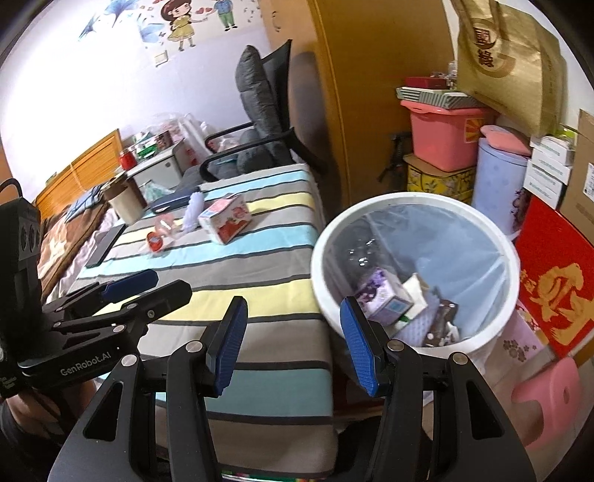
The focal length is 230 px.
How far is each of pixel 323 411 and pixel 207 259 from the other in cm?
25.6

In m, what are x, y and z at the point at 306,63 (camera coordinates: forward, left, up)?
(0.588, -0.051, 0.618)

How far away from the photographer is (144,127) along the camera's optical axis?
1070mm

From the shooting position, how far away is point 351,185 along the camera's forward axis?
2.470 feet

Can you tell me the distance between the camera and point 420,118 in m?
0.532

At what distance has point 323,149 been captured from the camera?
79.2 centimetres

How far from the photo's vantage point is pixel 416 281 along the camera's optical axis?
9.35 inches

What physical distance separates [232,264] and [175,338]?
12.4cm

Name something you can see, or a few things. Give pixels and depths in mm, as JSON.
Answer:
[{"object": "bin", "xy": [415, 274], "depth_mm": 246}]

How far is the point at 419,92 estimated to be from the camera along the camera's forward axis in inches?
18.03

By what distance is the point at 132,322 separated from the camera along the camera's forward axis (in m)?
0.100

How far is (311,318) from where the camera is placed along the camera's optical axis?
0.216 meters

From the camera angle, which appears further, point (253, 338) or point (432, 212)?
point (432, 212)

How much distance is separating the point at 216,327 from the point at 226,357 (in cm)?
1.6

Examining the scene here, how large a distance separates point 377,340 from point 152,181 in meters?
1.085

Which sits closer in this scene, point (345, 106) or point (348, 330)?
point (348, 330)

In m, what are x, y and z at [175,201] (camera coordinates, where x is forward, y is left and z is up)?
(0.490, 0.277, 0.107)

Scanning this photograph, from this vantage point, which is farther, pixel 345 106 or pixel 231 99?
pixel 231 99
